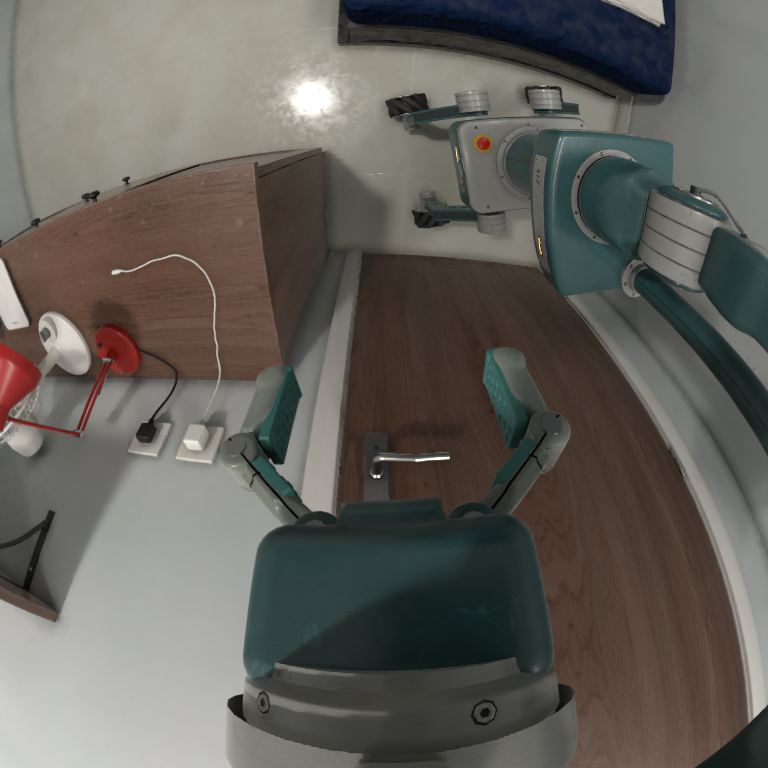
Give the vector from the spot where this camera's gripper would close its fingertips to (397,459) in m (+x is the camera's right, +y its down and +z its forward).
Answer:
(0.019, 0.122, 0.381)

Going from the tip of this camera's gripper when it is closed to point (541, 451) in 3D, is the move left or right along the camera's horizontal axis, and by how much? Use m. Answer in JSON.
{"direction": "right", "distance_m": 0.040}

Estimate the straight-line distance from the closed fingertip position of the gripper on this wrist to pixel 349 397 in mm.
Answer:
566

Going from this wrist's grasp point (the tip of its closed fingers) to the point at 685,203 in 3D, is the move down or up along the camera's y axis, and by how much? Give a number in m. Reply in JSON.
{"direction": "up", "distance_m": 0.199}

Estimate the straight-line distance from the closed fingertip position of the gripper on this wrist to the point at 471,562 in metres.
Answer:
0.080

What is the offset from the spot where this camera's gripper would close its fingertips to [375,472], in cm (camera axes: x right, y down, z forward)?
(-1.6, 15.1, 40.8)

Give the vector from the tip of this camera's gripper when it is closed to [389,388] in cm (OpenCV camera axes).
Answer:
(1.0, 1.5, 58.5)

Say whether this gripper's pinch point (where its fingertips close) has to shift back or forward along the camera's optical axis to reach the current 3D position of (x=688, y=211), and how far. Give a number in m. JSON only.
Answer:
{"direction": "forward", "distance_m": 0.082}

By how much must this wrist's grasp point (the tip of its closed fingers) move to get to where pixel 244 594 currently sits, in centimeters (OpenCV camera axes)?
(-20.3, 30.8, 25.4)

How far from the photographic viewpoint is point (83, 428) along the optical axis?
47.9cm

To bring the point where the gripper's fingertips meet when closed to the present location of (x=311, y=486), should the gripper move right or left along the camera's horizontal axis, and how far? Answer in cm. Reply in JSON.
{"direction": "left", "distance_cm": 12.0}

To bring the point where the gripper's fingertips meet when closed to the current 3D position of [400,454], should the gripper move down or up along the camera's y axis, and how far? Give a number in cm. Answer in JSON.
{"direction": "down", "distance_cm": 11.5}

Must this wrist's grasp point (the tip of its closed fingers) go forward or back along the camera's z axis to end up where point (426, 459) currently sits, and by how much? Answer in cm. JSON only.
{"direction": "forward", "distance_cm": 38.4}

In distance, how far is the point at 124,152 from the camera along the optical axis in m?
0.840

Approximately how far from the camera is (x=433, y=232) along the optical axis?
1226 mm

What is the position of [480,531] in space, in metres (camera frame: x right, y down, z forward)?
(0.018, 0.027, 0.054)

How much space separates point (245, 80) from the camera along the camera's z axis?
0.750m

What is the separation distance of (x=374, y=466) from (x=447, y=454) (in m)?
0.119
